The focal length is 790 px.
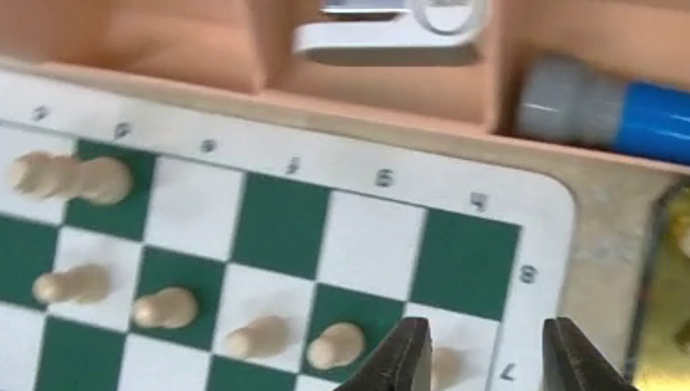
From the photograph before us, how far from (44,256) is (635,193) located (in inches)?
9.41

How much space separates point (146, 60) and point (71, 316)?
109mm

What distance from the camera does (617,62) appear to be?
275 millimetres

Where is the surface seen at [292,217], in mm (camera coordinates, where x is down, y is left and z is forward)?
(9, 19, 313)

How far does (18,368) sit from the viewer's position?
0.348m

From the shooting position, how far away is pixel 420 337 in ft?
0.434

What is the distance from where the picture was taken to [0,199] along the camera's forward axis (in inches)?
13.92

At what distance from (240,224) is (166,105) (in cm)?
5.7

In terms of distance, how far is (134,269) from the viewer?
33.3cm

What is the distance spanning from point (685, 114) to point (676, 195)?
0.035 m

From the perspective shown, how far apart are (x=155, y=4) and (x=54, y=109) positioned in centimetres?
7.6

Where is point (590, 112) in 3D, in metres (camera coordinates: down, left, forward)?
(-0.028, -0.081, 0.251)

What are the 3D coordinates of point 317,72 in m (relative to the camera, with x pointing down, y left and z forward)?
(-0.042, 0.008, 0.283)

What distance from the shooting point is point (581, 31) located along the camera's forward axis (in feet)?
0.917

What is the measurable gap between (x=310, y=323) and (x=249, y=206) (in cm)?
5.2

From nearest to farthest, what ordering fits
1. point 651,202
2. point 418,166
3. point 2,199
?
1. point 651,202
2. point 418,166
3. point 2,199

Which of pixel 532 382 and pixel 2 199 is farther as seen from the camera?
pixel 2 199

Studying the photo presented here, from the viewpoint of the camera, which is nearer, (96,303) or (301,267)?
(301,267)

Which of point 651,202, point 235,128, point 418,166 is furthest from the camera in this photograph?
point 235,128

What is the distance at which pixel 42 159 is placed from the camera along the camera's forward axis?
29.2 centimetres

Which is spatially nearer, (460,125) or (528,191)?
(460,125)

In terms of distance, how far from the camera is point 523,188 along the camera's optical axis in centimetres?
28.5

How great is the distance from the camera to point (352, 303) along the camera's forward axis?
0.998 feet
